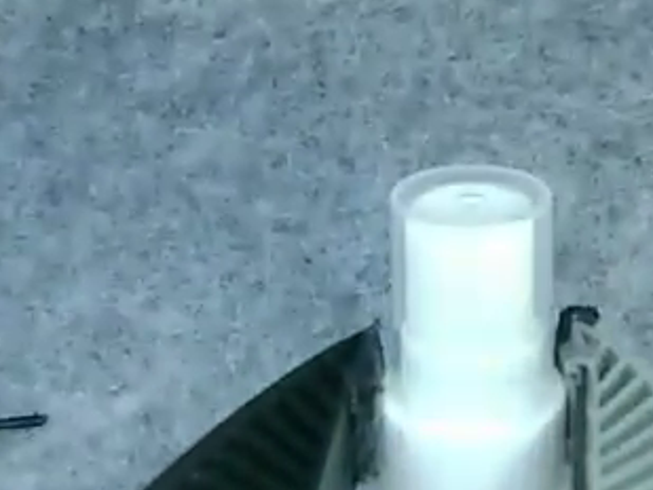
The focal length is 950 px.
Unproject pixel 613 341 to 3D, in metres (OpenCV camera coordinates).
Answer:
(0.038, 0.013, 0.122)

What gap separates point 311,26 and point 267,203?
0.093 ft

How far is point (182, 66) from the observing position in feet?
0.48

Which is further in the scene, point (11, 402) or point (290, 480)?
point (11, 402)

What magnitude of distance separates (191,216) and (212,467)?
0.06 metres

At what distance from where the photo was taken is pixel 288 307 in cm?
15.4

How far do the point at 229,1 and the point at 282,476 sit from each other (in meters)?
0.07

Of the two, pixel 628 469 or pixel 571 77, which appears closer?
pixel 628 469

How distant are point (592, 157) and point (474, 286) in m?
0.04

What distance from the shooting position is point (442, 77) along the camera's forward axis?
0.14 m

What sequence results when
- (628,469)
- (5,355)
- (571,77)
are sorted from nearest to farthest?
1. (628,469)
2. (571,77)
3. (5,355)

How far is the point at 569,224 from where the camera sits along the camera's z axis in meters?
0.14

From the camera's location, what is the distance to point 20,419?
170 mm

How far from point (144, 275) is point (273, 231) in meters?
0.02

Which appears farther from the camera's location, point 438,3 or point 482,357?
point 438,3

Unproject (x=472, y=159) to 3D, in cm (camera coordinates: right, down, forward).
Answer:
(2.2, -1.3, 14.1)

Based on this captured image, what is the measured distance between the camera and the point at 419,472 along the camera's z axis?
0.12 meters

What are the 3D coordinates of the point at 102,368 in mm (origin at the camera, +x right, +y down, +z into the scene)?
(-37, 20, 165)

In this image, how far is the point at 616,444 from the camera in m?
0.10

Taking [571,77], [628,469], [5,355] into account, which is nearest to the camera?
[628,469]

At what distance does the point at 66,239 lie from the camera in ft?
0.52

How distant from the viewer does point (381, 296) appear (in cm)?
15.0

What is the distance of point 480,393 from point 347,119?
4.9cm
